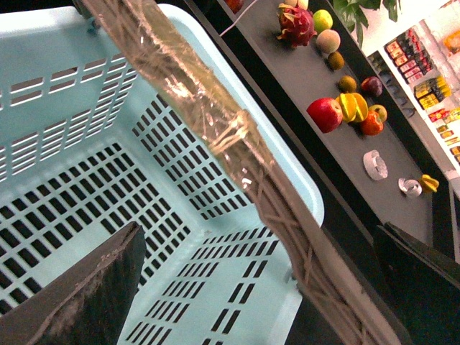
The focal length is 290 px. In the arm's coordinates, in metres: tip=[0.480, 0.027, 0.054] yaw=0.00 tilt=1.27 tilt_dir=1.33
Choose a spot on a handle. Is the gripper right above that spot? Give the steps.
Handle: at (215, 122)
Going straight down, the gripper lands at: (258, 228)
Offset right in the image: about -0.030 m
Offset up in the image: about 0.023 m
Image right, in the arm's axes = (cos(yaw), sin(yaw)) = (cos(0.00), sin(0.00)) = (1.000, 0.000)
Image up, in the arm's axes = (-sin(yaw), cos(yaw)) = (0.000, 1.000)
Move = offset right * image right + offset up * image up = -0.030 * (1.000, 0.000) + 0.023 * (0.000, 1.000) = (-0.030, 0.023) m
New position = tip + move = (0.480, 0.027) + (-0.030, 0.023) = (0.450, 0.050) m
Distance to move = sqrt((-0.030)^2 + 0.023^2) = 0.038 m
Lined up (within 0.02 m)? 0.038 >= 0.02, so no
